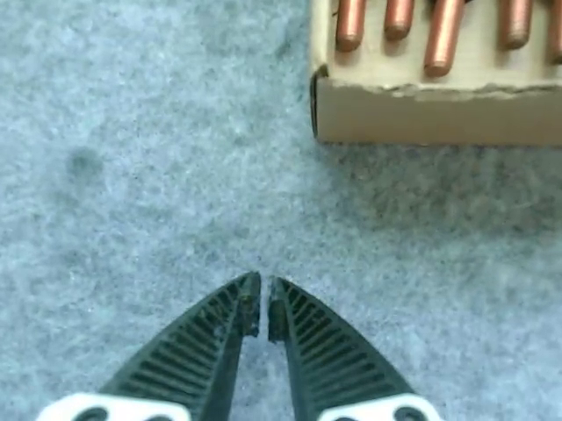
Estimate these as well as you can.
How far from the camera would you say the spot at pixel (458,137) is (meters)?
0.130 m
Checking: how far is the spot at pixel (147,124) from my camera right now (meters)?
0.151 m
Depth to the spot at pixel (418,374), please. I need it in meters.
0.132 m
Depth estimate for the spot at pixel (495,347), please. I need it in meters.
0.132 m
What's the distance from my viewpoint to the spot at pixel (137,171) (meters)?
0.149 m
